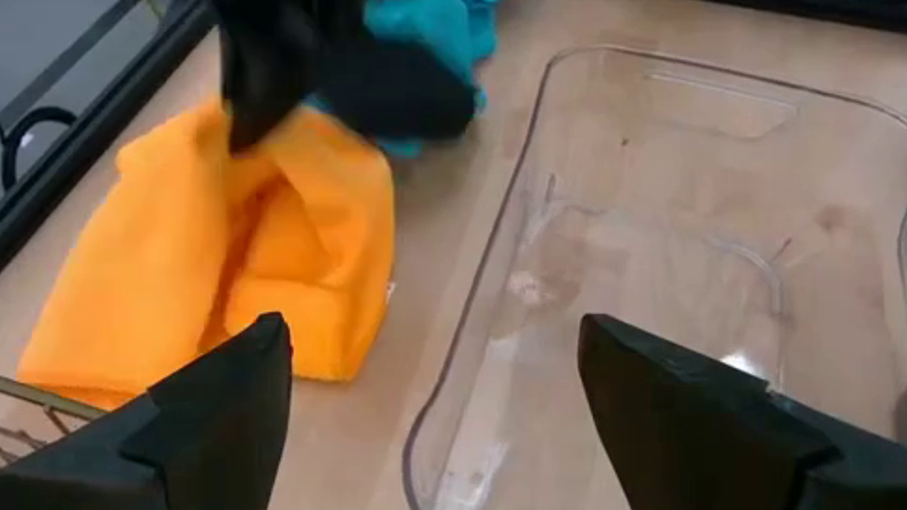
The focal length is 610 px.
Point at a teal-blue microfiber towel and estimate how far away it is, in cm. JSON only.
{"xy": [432, 10], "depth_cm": 40.5}
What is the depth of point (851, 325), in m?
0.329
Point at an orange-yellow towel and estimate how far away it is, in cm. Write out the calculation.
Location: (229, 238)
Edges: (96, 213), (373, 335)
Size in pixels = √((373 − 96)² + (335 − 213)²) = 303 px
True size ≈ 16.8 cm
Distance from the camera = focal length × true size ÷ size in pixels = 610 × 16.8 ÷ 303 = 33.8 cm
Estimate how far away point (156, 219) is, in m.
0.314
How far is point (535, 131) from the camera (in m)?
0.423
